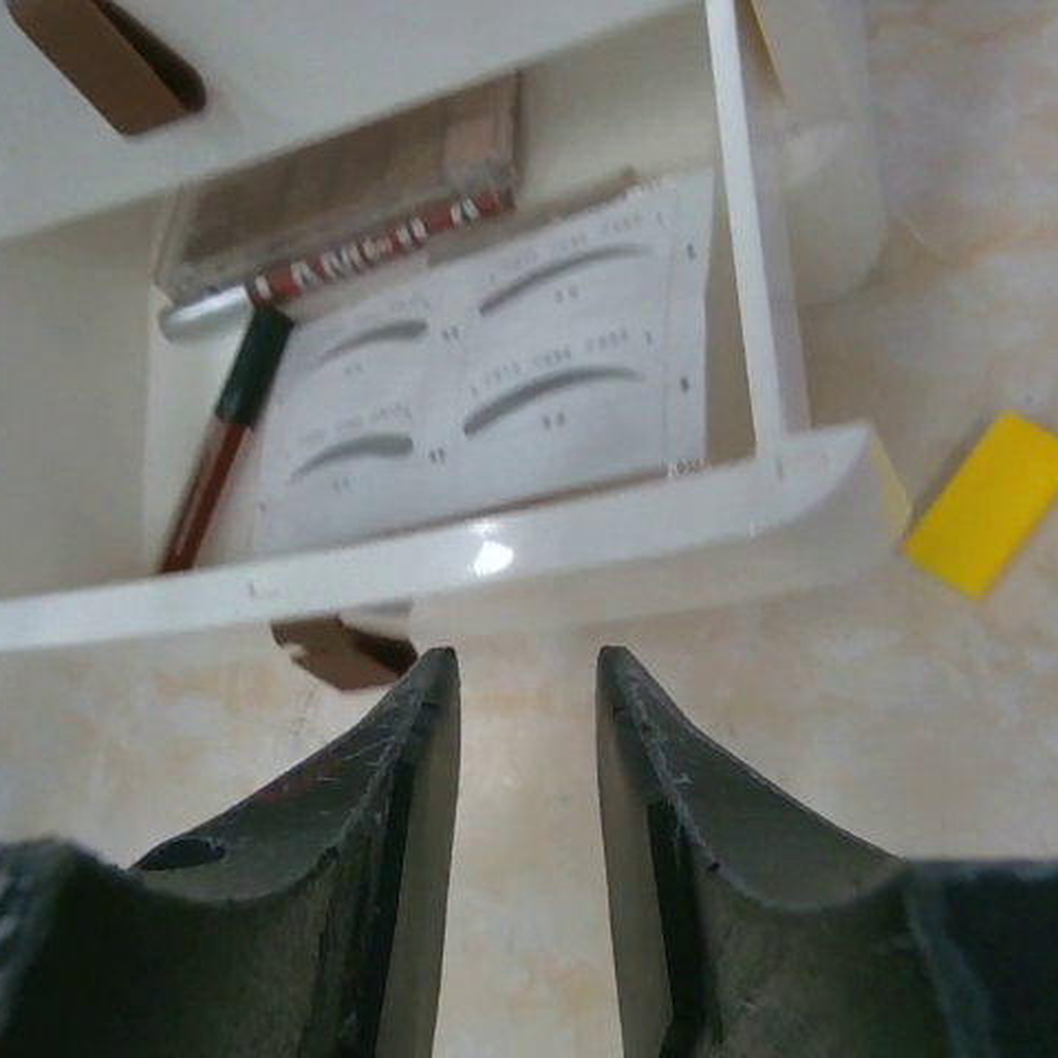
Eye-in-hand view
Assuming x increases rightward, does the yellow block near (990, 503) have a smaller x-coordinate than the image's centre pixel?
no
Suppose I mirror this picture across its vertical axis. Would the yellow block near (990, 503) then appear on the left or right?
left
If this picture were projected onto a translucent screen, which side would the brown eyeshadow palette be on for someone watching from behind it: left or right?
right
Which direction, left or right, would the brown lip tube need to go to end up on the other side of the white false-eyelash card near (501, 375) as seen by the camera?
right
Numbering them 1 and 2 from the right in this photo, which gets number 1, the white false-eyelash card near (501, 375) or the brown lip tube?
the white false-eyelash card
